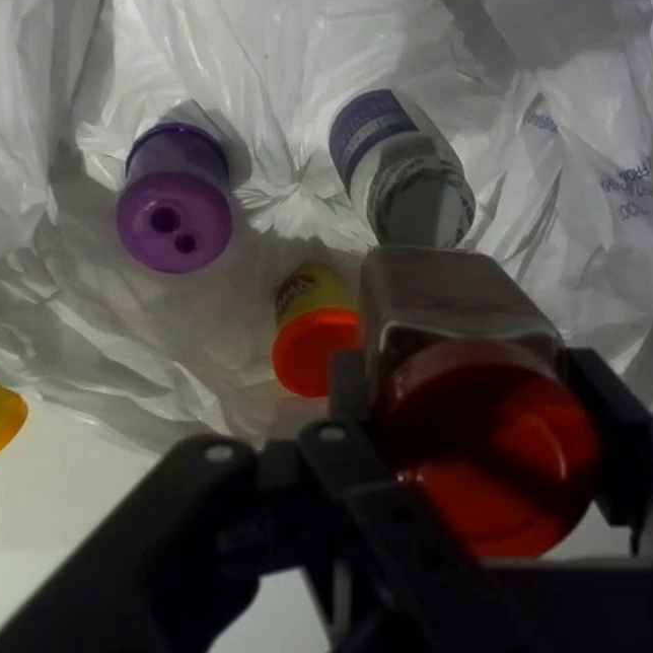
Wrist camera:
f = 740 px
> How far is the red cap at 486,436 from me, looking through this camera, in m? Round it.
0.13 metres
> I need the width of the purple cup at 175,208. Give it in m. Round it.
0.04 metres
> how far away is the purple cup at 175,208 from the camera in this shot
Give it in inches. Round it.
11 inches
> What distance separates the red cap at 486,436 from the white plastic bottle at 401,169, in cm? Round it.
16 centimetres
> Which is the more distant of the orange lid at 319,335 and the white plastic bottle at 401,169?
the orange lid
